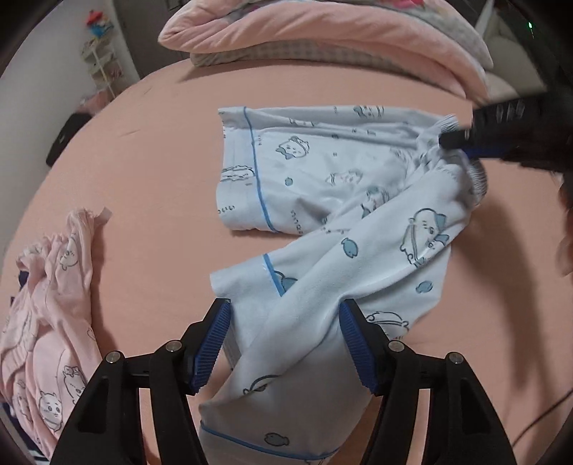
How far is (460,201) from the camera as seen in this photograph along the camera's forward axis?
133 mm

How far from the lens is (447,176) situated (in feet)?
0.436

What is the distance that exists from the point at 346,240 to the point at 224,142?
0.213m

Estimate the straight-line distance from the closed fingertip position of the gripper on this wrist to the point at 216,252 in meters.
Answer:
0.075

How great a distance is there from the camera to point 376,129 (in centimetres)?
23.0

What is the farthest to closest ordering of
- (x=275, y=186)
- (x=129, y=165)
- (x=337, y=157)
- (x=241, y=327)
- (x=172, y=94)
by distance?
(x=172, y=94) → (x=129, y=165) → (x=337, y=157) → (x=275, y=186) → (x=241, y=327)

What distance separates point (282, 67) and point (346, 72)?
0.530 ft

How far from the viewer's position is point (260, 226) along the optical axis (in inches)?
6.46

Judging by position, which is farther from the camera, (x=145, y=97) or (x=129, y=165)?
(x=145, y=97)

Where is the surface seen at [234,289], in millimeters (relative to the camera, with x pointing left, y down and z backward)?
(28, 26, -120)

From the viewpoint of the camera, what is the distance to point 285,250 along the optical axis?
0.412 ft

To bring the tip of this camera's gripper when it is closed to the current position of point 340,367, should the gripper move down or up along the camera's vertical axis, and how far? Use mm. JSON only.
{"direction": "down", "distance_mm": 34}

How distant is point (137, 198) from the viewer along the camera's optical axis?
223mm

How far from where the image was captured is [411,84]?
0.355 metres

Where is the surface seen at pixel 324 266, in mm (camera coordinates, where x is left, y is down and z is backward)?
(-22, 13, -115)

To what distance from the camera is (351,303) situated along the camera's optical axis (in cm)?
10.7

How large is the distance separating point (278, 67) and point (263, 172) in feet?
1.440

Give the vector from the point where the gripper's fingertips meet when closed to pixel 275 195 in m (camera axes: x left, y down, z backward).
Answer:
(0.006, -0.070, -0.029)

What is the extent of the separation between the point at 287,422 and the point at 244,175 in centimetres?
20.6

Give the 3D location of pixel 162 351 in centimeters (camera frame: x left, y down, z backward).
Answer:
(4.7, 4.2, -6.8)

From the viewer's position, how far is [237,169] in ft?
0.701

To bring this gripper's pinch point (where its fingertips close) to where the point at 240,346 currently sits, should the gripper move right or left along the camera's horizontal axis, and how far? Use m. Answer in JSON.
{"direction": "left", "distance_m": 0.025}

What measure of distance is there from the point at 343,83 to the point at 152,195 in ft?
1.297

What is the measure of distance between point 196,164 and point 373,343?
0.253m

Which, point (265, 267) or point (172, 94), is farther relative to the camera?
point (172, 94)

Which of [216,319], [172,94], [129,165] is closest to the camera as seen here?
[216,319]

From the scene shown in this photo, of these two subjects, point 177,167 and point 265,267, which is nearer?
point 265,267
